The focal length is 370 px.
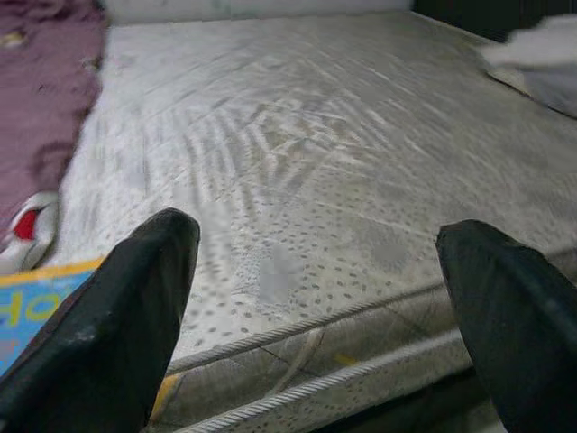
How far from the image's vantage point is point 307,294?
1.347ft

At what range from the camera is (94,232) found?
1.572 ft

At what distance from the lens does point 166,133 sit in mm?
683

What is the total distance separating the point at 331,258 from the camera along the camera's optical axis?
453mm

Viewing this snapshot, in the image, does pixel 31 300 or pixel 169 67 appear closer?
pixel 31 300

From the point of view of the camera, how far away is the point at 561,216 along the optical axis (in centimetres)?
52.9

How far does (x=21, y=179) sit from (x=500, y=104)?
0.940 metres

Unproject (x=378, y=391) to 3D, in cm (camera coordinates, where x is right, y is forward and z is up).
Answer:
(11.0, 45.5, -22.1)

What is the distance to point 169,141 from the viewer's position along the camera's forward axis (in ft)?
2.175

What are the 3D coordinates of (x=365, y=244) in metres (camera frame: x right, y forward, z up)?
(0.098, 0.473, -0.040)

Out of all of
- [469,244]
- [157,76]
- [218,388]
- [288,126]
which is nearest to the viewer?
[469,244]

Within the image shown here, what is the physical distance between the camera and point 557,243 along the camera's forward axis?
1.595ft

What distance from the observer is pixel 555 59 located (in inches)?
32.41

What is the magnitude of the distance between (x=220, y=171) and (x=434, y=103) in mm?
531

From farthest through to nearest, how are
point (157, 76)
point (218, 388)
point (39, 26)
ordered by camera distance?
point (39, 26) > point (157, 76) > point (218, 388)

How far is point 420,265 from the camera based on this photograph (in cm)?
44.8

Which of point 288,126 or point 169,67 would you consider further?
point 169,67

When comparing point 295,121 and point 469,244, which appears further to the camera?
point 295,121

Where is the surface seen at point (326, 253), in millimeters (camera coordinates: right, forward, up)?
(47, 458, -51)

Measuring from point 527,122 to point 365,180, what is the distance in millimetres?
453

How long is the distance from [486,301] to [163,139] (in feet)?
2.180

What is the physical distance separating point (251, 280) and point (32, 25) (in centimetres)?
114.3

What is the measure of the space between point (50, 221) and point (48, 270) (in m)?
0.087
